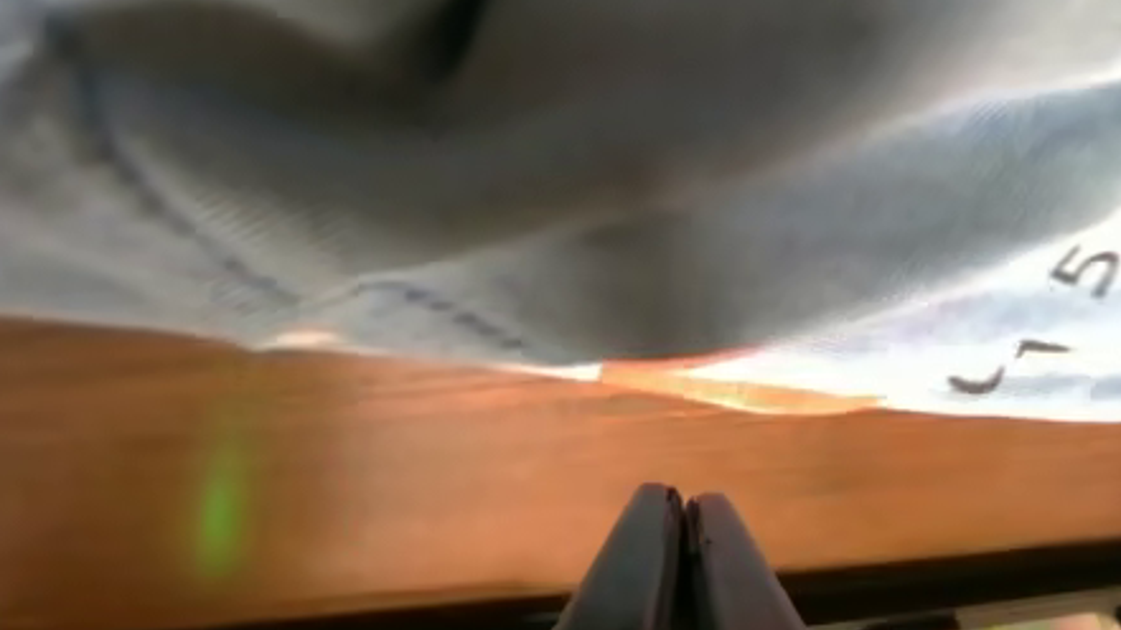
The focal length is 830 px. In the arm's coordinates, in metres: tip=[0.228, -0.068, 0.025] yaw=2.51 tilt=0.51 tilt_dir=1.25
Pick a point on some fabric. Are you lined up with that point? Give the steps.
Fabric: at (563, 69)
Going straight down, the gripper lands at: (638, 259)
Error right in the picture ~ -0.006 m
Error up in the picture ~ 0.047 m
Picture right, in the arm's axes = (cos(yaw), sin(yaw)) = (cos(2.51), sin(2.51)) = (-0.807, 0.590)
Picture up, in the arm's axes = (-sin(yaw), cos(yaw)) = (-0.590, -0.807)
Move = error right * picture right + error up * picture up = -0.006 * (-0.807, 0.590) + 0.047 * (-0.590, -0.807) = (-0.023, -0.041) m
Target = tip + move = (0.228, -0.068) + (-0.023, -0.041) = (0.205, -0.109) m
Distance to move = sqrt((-0.023)**2 + (-0.041)**2) = 0.047 m
Lined up (within 0.02 m)? 0.047 >= 0.02, so no
